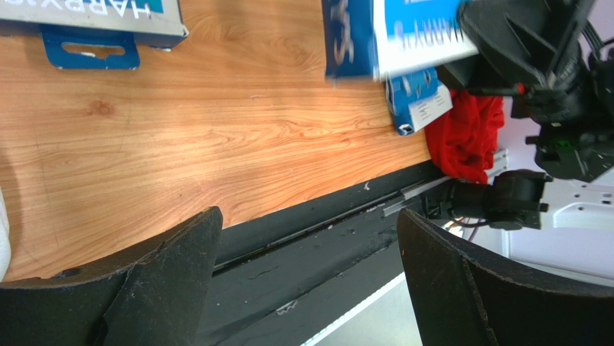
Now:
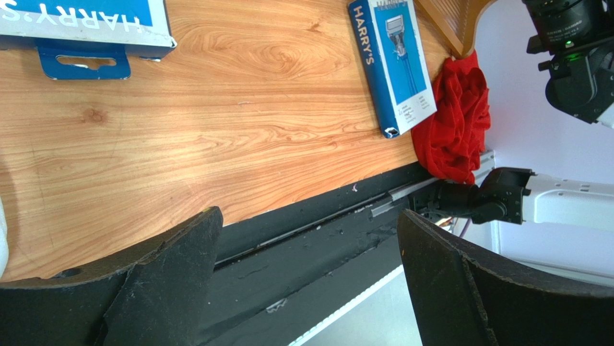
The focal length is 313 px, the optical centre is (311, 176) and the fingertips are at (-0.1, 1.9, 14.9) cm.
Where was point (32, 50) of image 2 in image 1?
[37, 36]
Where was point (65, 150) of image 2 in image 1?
[70, 144]
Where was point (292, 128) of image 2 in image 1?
[305, 124]
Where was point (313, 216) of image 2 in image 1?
[324, 215]
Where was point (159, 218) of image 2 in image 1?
[167, 216]
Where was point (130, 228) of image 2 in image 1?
[138, 227]
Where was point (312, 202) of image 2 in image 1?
[324, 200]
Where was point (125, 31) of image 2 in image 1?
[135, 18]
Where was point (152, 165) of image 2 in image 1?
[161, 161]
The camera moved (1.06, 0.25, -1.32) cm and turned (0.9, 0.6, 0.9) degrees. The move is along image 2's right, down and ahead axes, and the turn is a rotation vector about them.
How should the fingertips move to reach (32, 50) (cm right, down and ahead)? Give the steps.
Same point in image 1: (37, 36)
Lens distortion: small
Corrected for the turn = (37, 36) rotated by (-0.9, -0.6, -0.9) degrees = (31, 45)
Shift in y = 45 - 50 = -5 px, too small to triangulate
Depth: about 21.1 cm
Right of the camera: about -19.1 cm
Down from the camera: about -8.6 cm
From the fingertips = (right, down, depth) - fingertips = (-19.1, -8.6, 21.1) - (-0.1, 1.9, 14.9) = (-19.0, -10.5, 6.2) cm
Is that point where the fingertips would close? no
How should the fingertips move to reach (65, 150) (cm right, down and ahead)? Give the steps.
Same point in image 1: (70, 144)
Lens distortion: small
Corrected for the turn = (70, 144) rotated by (-0.9, -0.6, -0.9) degrees = (65, 153)
Shift in y = 153 - 150 = 3 px, too small to triangulate
Depth: about 22.5 cm
Right of the camera: about -18.0 cm
Down from the camera: about -1.9 cm
From the fingertips = (right, down, depth) - fingertips = (-18.0, -1.9, 22.5) - (-0.1, 1.9, 14.9) = (-17.9, -3.8, 7.6) cm
Is that point where the fingertips would close? no
